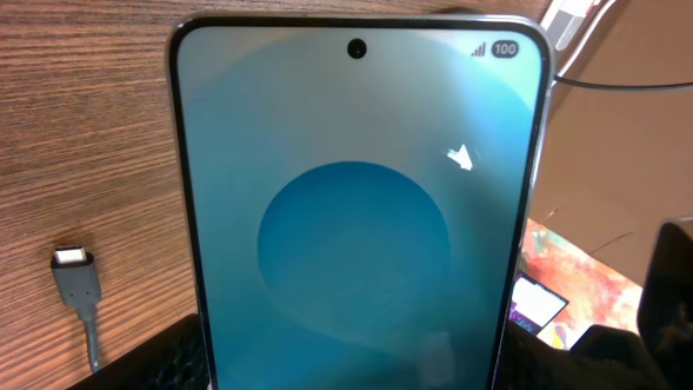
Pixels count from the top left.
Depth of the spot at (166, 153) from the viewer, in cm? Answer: 13.6 centimeters or so.
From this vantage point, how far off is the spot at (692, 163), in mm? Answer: The depth is 612 millimeters.
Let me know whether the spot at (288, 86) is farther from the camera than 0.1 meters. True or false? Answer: False
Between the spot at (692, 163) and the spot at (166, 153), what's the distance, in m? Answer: Just about 0.794 meters.
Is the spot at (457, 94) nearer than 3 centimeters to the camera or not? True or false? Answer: False
